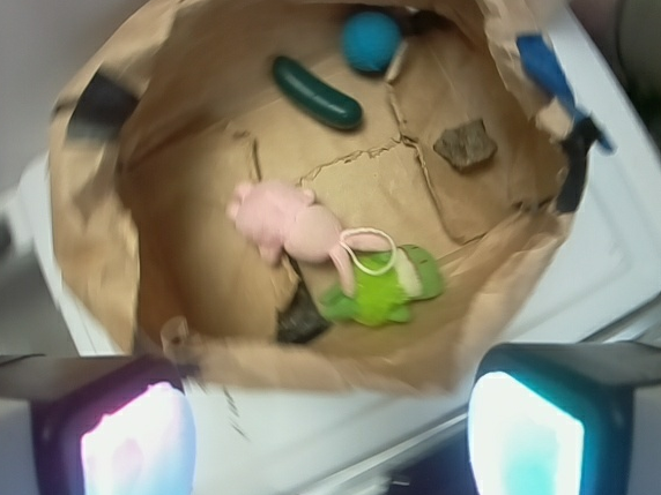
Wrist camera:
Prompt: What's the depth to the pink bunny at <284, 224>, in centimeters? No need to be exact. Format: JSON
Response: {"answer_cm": 23}

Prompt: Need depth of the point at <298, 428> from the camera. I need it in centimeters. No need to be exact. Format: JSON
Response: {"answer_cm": 26}

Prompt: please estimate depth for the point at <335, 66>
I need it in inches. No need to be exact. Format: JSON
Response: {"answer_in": 11}

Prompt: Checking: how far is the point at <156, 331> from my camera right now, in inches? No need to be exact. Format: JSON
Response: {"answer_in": 6}

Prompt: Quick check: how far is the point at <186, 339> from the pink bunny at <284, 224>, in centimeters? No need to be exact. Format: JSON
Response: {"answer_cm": 10}

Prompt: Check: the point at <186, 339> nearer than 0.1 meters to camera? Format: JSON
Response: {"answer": false}

